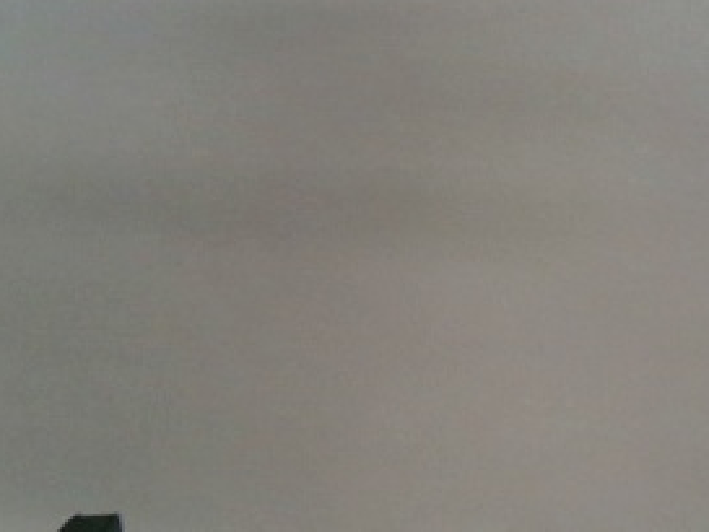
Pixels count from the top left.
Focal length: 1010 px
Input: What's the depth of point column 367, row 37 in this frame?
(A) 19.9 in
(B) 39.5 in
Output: A
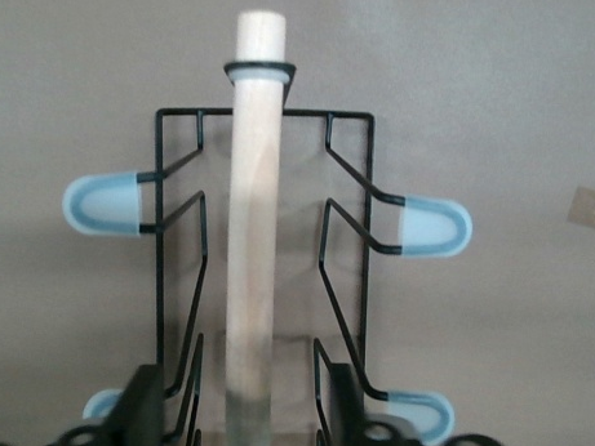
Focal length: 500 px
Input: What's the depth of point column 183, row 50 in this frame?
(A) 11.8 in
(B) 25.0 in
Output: A
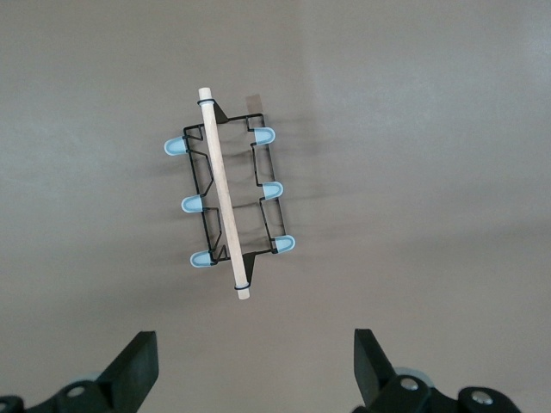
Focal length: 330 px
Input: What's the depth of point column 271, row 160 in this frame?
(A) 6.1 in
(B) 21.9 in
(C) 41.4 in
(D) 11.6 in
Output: B
